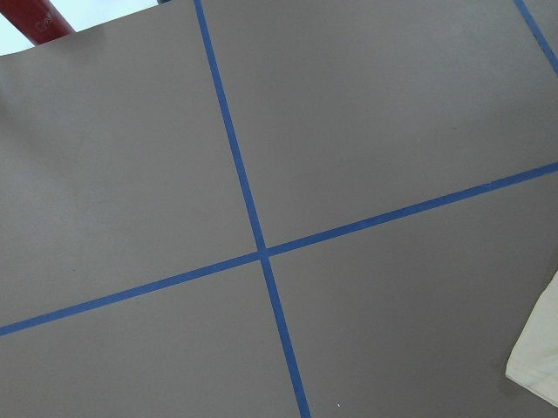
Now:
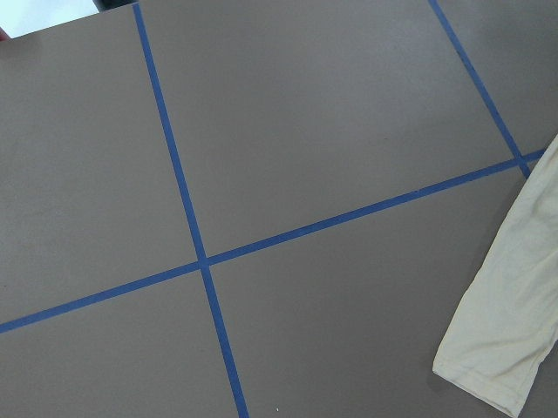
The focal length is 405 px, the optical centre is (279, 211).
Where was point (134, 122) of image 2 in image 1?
[195, 112]
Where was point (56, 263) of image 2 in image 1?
[120, 250]
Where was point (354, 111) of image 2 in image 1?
[420, 100]
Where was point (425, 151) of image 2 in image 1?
[497, 141]
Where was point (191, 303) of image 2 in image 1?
[251, 293]
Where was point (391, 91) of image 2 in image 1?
[461, 78]
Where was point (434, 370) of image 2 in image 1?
[507, 374]
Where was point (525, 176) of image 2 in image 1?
out of view
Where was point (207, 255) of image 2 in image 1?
[267, 246]
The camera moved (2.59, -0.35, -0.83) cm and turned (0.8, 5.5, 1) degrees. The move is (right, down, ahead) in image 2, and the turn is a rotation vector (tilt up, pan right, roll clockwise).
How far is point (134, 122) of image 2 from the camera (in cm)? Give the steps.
In image 1: (195, 112)
Lens distortion: small
Without the rotation = (195, 112) rotated by (-0.8, -5.5, -1) degrees = (152, 117)
Disparity in x = 152 − 134 = 18 px
Pixels from centre = 152 − 279 = -127 px
Depth = (focal length × move right − pixels from centre × move ahead) ÷ disparity = (405 × 2.59 − (-127) × (-0.83)) ÷ 18 = (1048.95 − 105.41) ÷ 18 = 943.54 ÷ 18 = 52.4 cm
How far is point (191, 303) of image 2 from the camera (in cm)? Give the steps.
In image 1: (251, 293)
Lens distortion: small
Without the rotation = (251, 293) rotated by (-0.8, -5.5, -1) degrees = (213, 301)
Disparity in x = 213 − 191 = 22 px
Pixels from centre = 213 − 279 = -66 px
Depth = (focal length × move right − pixels from centre × move ahead) ÷ disparity = (405 × 2.59 − (-66) × (-0.83)) ÷ 22 = (1048.95 − 54.78) ÷ 22 = 994.17 ÷ 22 = 45.2 cm
